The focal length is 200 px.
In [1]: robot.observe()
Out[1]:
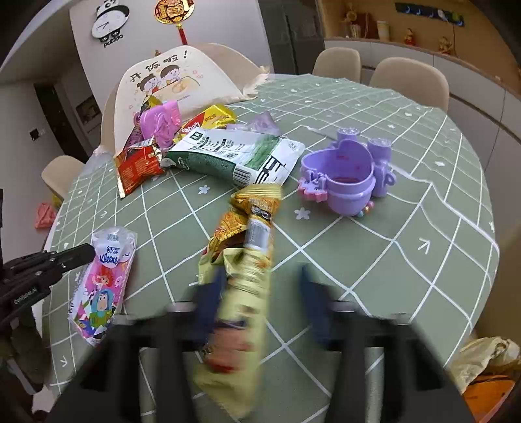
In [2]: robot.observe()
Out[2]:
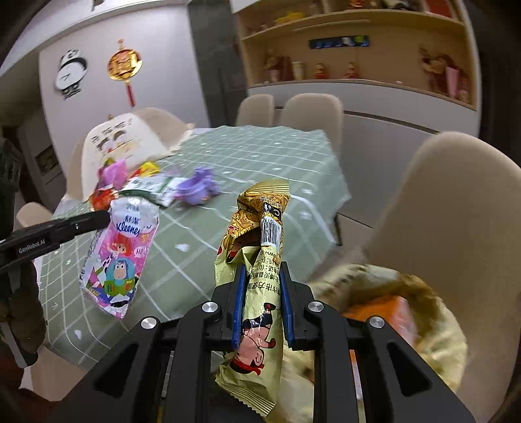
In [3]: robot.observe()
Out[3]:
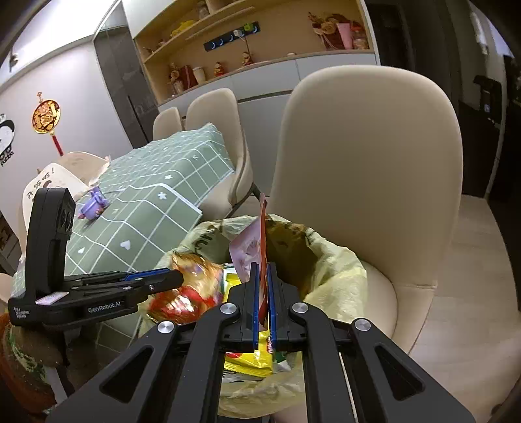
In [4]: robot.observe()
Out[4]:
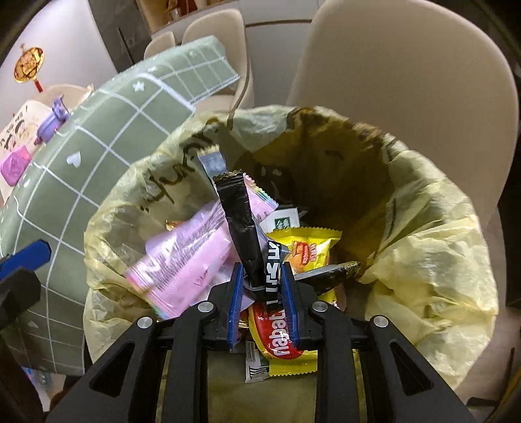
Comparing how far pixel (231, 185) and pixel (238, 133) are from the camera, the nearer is pixel (231, 185).
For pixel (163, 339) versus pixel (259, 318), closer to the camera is pixel (163, 339).
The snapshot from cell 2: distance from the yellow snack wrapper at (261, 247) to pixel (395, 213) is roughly 430 mm
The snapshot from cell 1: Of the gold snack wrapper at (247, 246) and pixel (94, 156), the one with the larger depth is pixel (94, 156).
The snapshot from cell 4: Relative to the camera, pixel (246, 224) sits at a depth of 114 mm.
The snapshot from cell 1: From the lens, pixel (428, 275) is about 102 mm away.
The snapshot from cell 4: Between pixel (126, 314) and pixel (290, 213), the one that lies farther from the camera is pixel (290, 213).
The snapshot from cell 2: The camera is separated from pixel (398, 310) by 181 mm.
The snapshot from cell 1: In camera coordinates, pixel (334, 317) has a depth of 71 mm.
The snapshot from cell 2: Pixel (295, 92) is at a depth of 1170 mm.
